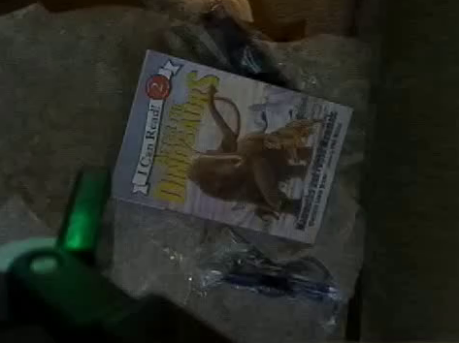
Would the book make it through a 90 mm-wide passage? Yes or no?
no

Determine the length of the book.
230 mm.

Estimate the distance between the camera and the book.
Depth: 741 mm.

